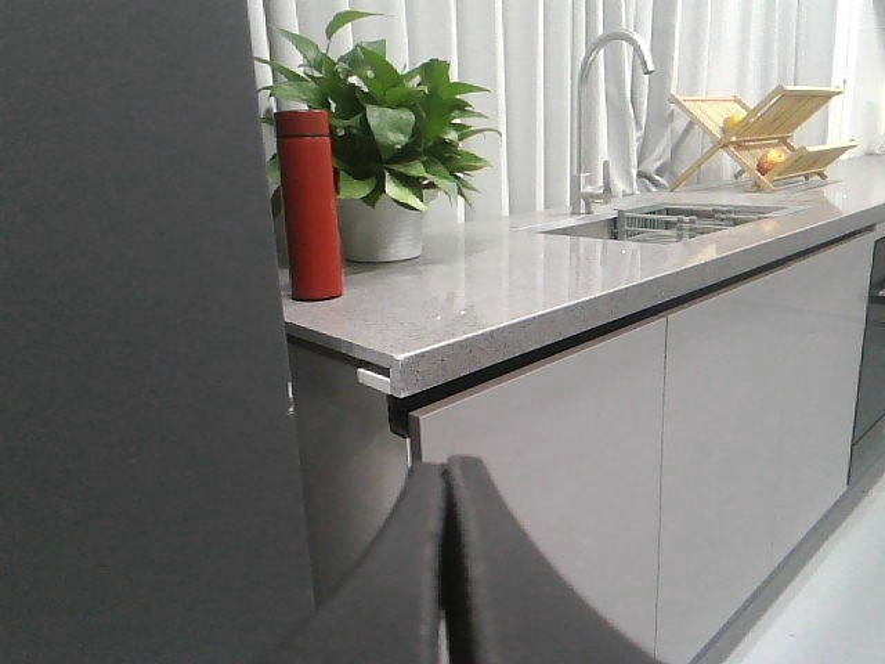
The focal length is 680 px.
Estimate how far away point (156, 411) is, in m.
0.470
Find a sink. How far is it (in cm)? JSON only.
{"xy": [663, 219], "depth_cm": 179.8}
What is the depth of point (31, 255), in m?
0.398
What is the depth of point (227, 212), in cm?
48.0
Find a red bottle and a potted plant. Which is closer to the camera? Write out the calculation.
Red bottle: at (309, 205), depth ≈ 89.6 cm
Potted plant: at (375, 137), depth ≈ 103.7 cm
Depths: 89.6 < 103.7
Closer to the camera: red bottle
